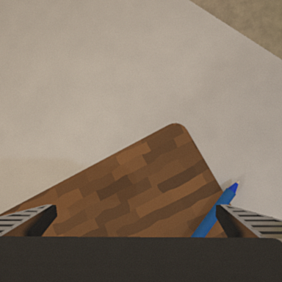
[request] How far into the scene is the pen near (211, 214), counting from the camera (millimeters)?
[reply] Estimated at 174 mm.
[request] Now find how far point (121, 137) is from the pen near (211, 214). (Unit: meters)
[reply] 0.115 m or so.
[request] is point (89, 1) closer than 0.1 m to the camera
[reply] No
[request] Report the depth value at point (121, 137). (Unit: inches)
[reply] Somewhere near 8.1 in.
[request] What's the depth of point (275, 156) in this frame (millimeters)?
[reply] I'd say 184 mm.
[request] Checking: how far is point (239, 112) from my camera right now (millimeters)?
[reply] It's roughly 195 mm from the lens.
